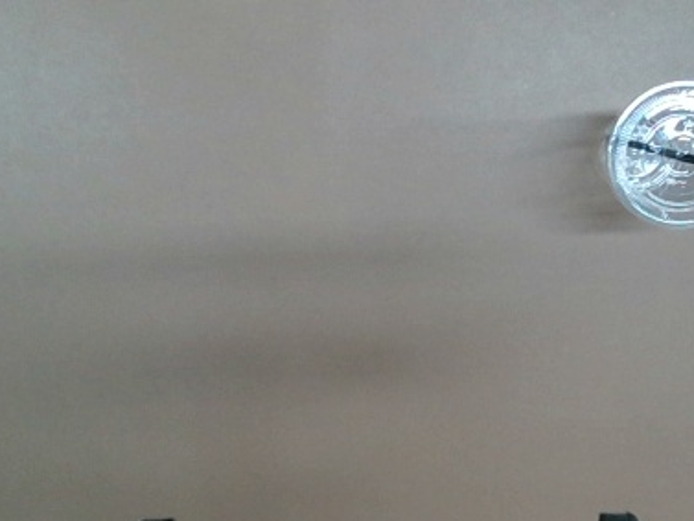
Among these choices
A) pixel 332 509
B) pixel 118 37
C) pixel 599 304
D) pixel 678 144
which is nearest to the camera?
pixel 678 144

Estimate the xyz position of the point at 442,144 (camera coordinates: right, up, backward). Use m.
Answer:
(0.084, 0.101, -0.615)

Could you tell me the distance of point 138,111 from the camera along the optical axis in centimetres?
66.2

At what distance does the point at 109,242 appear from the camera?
68.9cm

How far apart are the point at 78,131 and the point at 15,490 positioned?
0.368 m

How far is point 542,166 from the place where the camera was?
602mm

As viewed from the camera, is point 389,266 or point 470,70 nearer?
point 470,70

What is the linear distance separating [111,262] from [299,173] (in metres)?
0.198

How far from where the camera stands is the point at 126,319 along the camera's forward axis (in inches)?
27.56

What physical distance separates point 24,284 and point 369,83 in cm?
37.8

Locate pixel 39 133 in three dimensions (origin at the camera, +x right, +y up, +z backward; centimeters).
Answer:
(-27.5, 11.5, -68.3)

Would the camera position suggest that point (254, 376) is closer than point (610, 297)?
No

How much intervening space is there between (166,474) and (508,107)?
479 millimetres

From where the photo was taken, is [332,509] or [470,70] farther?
[332,509]

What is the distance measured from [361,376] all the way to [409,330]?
0.064 meters

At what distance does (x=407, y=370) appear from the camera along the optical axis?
65.7cm

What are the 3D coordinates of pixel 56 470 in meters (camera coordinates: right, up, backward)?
(-0.286, -0.209, -0.743)

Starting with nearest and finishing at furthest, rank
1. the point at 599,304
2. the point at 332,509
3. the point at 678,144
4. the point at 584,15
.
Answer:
the point at 678,144 < the point at 584,15 < the point at 599,304 < the point at 332,509

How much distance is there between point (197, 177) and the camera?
66.2 cm

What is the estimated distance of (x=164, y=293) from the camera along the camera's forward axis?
688 millimetres

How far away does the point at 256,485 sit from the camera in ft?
2.314

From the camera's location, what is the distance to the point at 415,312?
25.43 inches

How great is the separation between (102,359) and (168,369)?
65 millimetres
